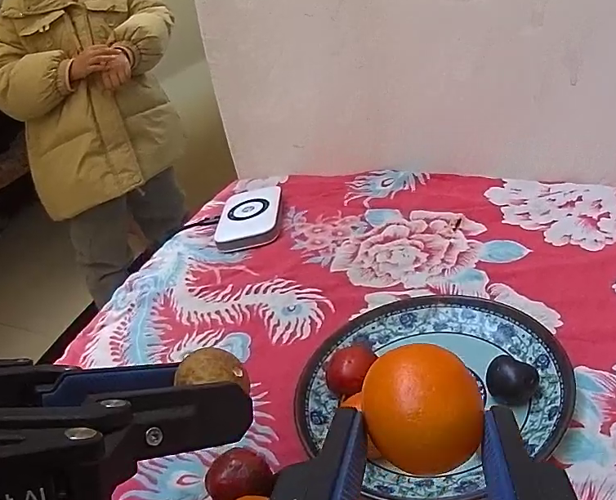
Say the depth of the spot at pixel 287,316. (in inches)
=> About 13.8 inches.
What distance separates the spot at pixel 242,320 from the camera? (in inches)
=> About 14.3 inches.
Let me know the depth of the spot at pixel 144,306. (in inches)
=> About 16.2 inches.
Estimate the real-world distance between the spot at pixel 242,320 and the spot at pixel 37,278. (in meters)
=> About 1.888 meters.
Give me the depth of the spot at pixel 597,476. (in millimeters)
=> About 184 millimeters.
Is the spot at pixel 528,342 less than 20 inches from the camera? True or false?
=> True.
